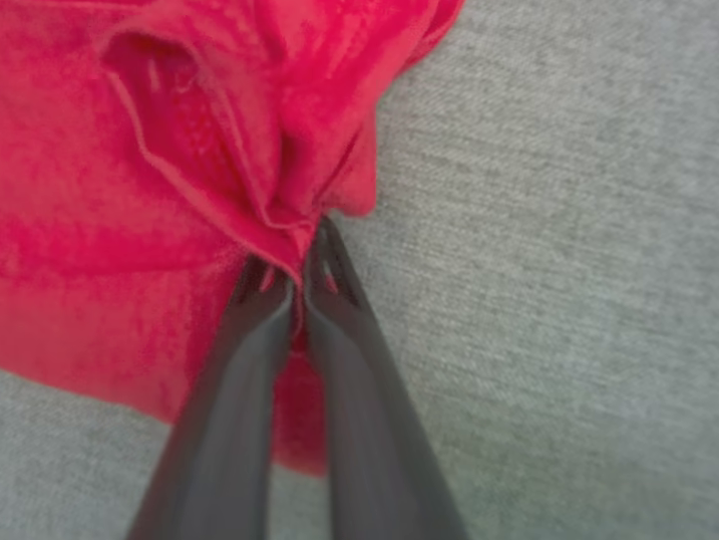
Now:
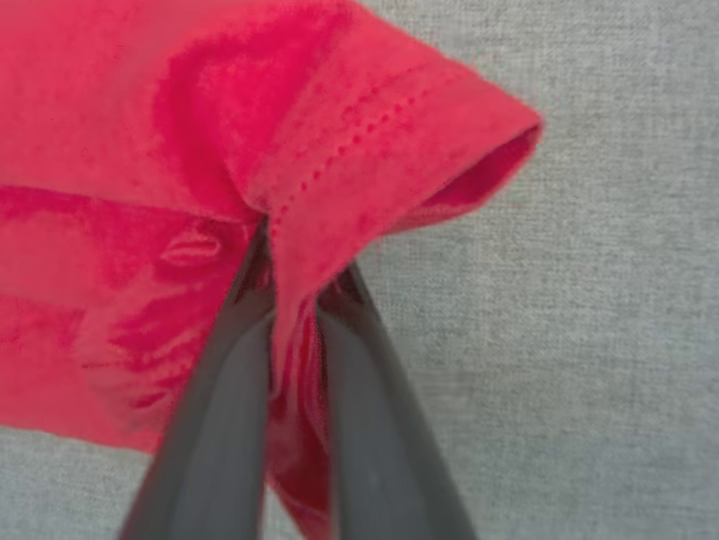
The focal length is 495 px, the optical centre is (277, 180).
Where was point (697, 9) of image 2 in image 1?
out of view
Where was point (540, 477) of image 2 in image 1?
out of view
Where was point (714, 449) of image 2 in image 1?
out of view
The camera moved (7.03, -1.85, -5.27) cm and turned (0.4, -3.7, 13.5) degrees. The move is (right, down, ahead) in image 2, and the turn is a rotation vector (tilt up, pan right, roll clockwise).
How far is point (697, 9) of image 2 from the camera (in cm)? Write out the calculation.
Same point in image 1: out of view, so can't triangulate
Depth ~ 11.7 cm
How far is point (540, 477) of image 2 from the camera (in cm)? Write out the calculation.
Same point in image 1: out of view, so can't triangulate
Depth ~ 12.6 cm
